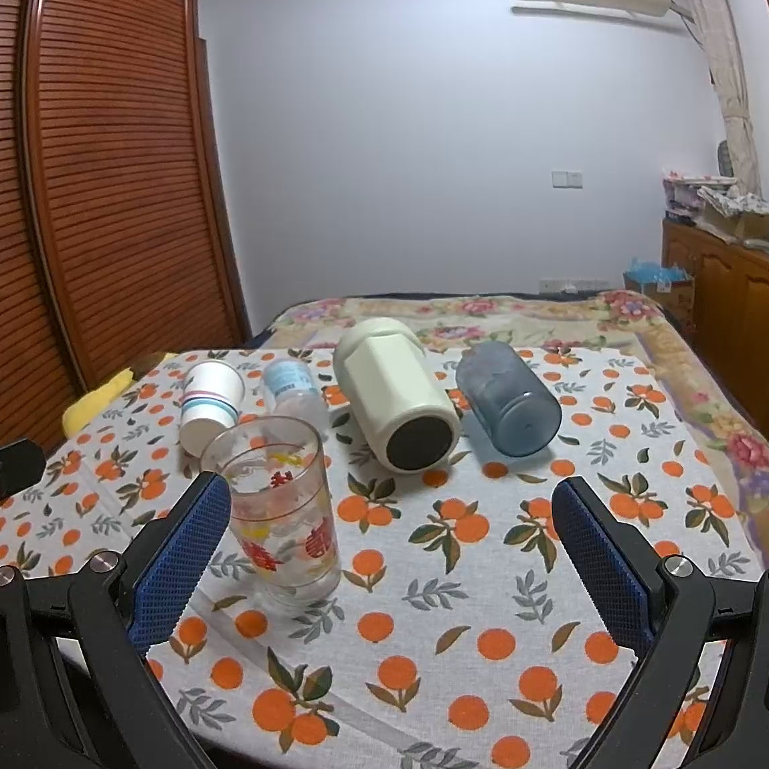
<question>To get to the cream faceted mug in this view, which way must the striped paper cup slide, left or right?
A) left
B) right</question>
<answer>B</answer>
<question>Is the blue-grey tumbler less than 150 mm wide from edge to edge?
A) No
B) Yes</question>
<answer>B</answer>
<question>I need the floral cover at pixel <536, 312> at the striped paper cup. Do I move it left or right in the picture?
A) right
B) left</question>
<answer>B</answer>
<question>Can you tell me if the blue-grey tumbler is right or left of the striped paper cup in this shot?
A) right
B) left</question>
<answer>A</answer>
